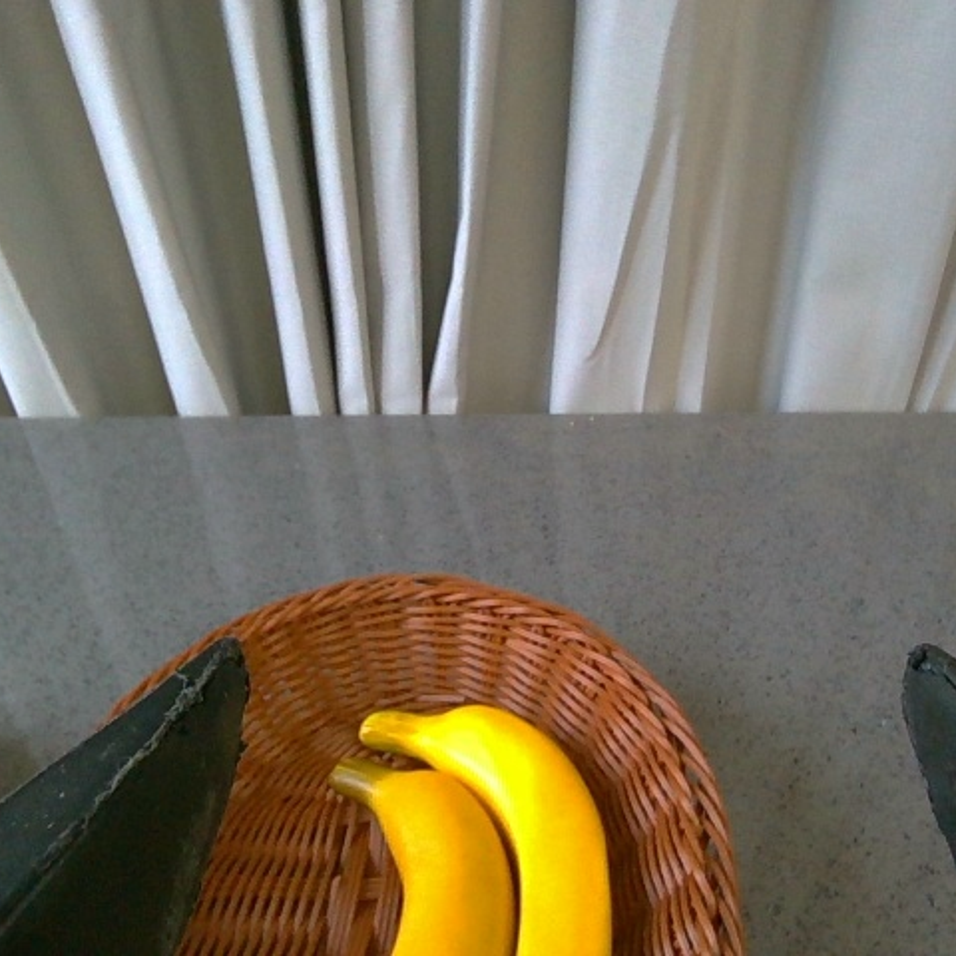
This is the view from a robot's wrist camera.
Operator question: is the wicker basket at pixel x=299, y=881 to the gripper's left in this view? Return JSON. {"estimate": true}
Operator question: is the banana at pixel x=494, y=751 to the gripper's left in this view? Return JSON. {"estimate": true}
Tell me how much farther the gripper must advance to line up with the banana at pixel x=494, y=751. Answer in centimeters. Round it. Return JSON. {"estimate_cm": 14}
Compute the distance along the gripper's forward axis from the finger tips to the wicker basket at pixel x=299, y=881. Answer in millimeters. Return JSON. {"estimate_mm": 114}
